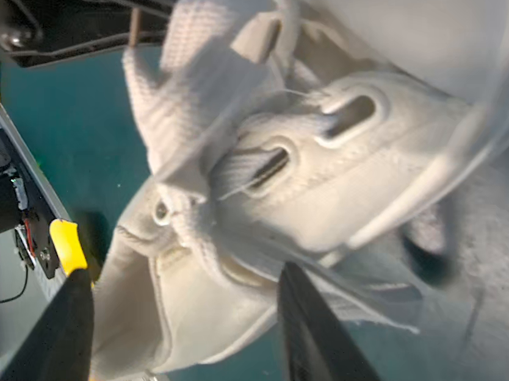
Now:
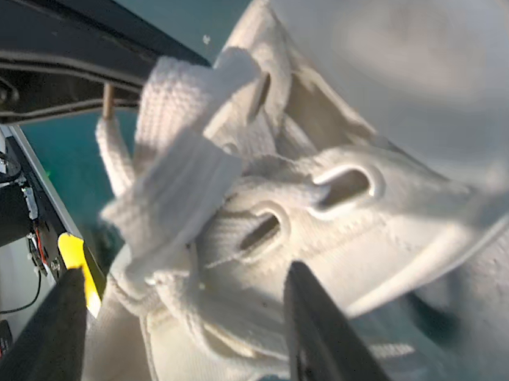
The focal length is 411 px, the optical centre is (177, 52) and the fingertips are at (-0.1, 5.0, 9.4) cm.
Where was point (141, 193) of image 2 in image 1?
[168, 97]
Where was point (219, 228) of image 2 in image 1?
[231, 165]
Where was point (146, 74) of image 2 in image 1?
out of view
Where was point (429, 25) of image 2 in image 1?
out of view
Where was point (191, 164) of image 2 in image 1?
[217, 75]
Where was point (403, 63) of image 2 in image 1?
out of view
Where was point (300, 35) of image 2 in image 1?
out of view
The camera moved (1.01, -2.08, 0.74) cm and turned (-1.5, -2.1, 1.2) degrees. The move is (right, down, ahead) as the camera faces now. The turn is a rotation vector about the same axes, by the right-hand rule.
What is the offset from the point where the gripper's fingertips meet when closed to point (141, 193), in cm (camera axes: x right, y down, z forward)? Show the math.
Match in image 1: (168, 97)
Lens distortion: small
Without the rotation = (168, 97) rotated by (1.5, 2.1, -1.2) degrees = (184, 86)
Shift in y = 86 - 193 = -107 px
Pixels from centre = 86 - 52 = 34 px
Depth = (focal length * move down - pixels from centre * move ahead) / shift = (411 * (-2.08) - 34 * 0.74) / (-107) = (-854.88 - 25.16) / (-107) = -880.04 / (-107) = 8.2 cm
Right of the camera ~ -0.7 cm
Down from the camera ~ 2.6 cm
Offset = (right, down, depth) - fingertips = (-0.7, 2.6, 8.2) - (-0.1, 5.0, 9.4) = (-0.6, -2.4, -1.2) cm
Between the fingers? no
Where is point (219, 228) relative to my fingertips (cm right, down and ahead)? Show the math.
Match in image 1: (231, 165)
Lens distortion: small
Without the rotation = (231, 165) rotated by (1.5, 2.1, -1.2) degrees = (248, 153)
Shift in y = 153 - 228 = -75 px
Pixels from centre = 153 - 52 = 101 px
Depth = (focal length * move down - pixels from centre * move ahead) / shift = (411 * (-2.08) - 101 * 0.74) / (-75) = (-854.88 - 74.74) / (-75) = -929.62 / (-75) = 12.4 cm
Right of the camera ~ 1.3 cm
Down from the camera ~ 5.0 cm
Offset = (right, down, depth) - fingertips = (1.3, 5.0, 12.4) - (-0.1, 5.0, 9.4) = (1.4, 0.0, 3.0) cm
Between the fingers? no
